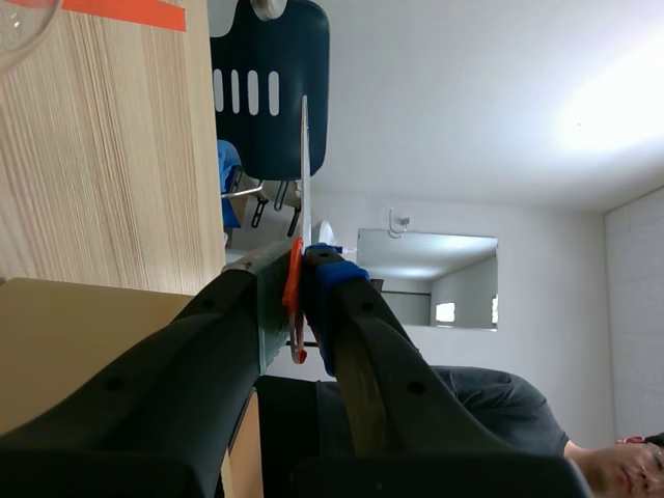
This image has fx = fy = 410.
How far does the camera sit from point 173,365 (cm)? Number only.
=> 6.9
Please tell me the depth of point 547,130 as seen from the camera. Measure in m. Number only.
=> 1.757
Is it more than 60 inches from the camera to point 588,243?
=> yes
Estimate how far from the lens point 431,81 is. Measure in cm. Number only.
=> 151.0
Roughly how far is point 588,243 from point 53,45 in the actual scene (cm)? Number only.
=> 296.6
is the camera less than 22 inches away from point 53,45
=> yes
